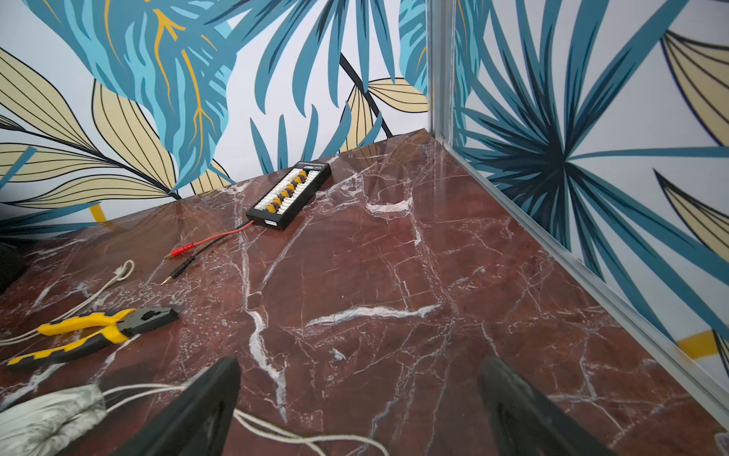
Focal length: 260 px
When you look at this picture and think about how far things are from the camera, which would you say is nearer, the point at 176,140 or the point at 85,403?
The point at 85,403
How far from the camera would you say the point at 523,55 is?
29.8 cm
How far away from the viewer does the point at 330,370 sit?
22.2 cm
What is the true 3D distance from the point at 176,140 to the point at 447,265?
48.8 cm
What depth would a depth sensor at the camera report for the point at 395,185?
39.6 cm
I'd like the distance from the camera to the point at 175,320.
29.3 cm
